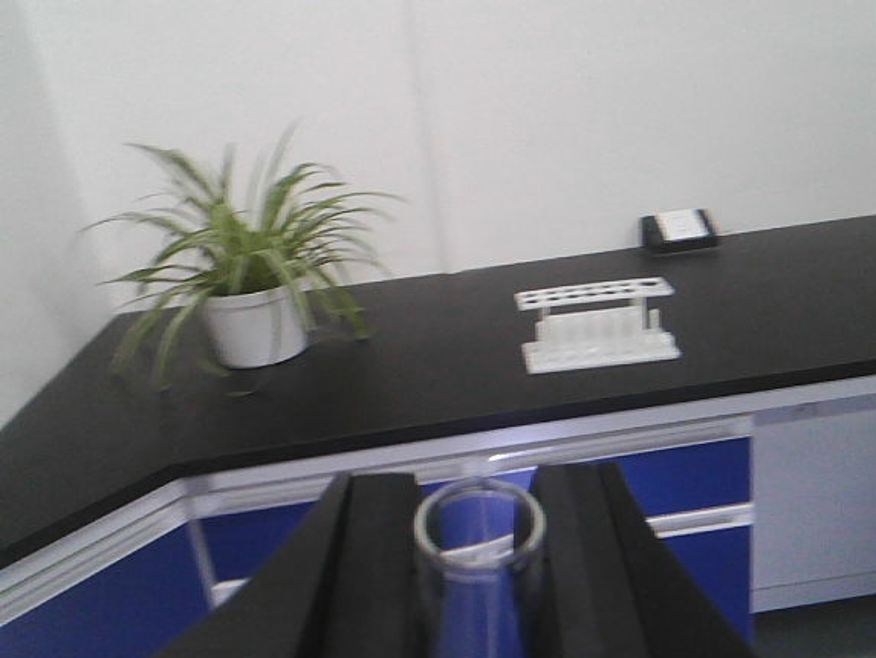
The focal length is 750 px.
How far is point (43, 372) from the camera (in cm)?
123.8
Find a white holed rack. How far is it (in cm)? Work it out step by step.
Location: (619, 335)
Endpoints: (593, 284), (602, 365)
Size in pixels = √((602 − 593)² + (365 − 284)²) = 81 px
Physical size ≈ 12.1 cm
Distance from the camera = focal length × physical size / size in pixels = 750 × 12.1 / 81 = 112.0 cm
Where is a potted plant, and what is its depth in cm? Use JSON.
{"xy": [253, 268], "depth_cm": 116.9}
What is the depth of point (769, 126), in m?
1.65
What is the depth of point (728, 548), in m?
1.12
